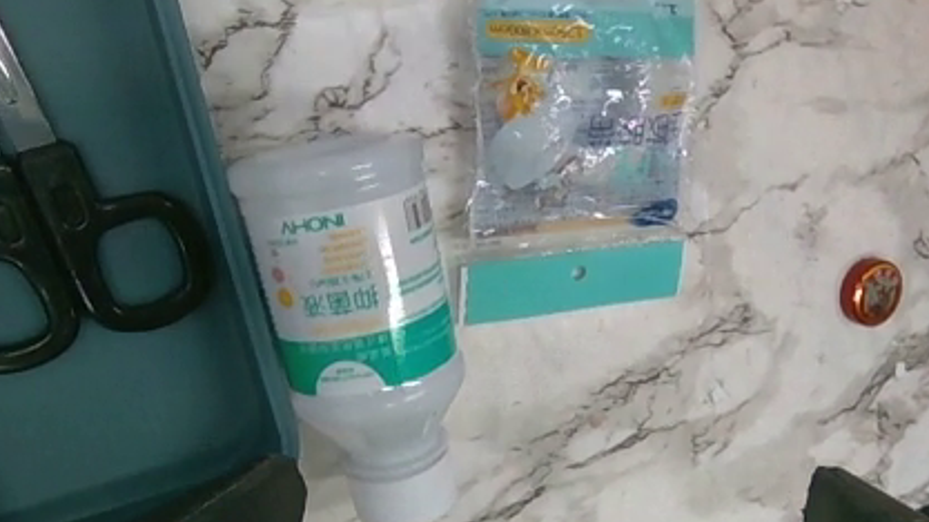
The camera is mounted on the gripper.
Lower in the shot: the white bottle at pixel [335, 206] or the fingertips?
The fingertips.

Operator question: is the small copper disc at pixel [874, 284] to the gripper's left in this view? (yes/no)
No.

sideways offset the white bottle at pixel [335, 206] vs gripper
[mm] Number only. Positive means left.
+47

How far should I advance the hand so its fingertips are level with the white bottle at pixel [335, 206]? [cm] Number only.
7.0

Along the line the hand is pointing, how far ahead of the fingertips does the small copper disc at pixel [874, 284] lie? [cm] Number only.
15.5

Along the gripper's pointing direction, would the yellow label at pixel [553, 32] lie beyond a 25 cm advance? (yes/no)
No.

